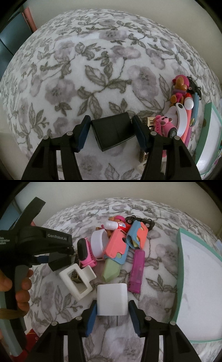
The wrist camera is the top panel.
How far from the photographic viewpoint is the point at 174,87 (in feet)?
0.466

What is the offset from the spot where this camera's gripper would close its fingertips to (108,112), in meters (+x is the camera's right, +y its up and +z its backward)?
(-0.003, 0.008, -0.004)

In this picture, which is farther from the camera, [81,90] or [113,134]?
[81,90]

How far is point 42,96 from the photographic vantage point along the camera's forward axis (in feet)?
0.456

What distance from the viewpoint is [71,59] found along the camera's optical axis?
165 millimetres

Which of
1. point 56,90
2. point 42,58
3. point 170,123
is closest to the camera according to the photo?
point 170,123

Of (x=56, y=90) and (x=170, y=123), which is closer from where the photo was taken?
(x=170, y=123)

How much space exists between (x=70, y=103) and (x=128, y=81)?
0.110 m

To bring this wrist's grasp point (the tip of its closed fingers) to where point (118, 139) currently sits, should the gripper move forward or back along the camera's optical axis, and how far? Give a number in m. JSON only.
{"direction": "back", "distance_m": 0.038}

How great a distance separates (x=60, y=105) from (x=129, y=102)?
123 millimetres

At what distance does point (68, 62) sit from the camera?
164mm

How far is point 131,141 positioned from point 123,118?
1.98 inches

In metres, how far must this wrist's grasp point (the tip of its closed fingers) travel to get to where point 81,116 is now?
0.048

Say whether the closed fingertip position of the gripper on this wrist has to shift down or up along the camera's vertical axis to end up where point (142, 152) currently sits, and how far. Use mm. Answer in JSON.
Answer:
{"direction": "down", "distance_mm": 56}

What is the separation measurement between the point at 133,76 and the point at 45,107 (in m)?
0.186

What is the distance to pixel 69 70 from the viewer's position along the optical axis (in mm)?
157

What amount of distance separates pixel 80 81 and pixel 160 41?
0.812 feet

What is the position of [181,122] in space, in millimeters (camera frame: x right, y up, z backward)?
(102, -39, -87)

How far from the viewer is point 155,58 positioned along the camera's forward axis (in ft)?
0.567

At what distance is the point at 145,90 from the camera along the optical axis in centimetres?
14.7

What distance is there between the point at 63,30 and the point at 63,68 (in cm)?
20.4

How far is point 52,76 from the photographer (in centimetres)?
15.3

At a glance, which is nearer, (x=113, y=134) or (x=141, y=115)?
(x=113, y=134)

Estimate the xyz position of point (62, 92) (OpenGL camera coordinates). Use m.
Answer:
(-0.091, 0.006, -0.143)

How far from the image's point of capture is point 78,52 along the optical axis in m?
0.172

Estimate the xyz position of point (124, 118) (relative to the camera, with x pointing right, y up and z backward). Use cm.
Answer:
(1.8, -3.1, -10.7)

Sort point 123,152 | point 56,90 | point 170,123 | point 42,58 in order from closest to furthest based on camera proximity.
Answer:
1. point 170,123
2. point 123,152
3. point 56,90
4. point 42,58
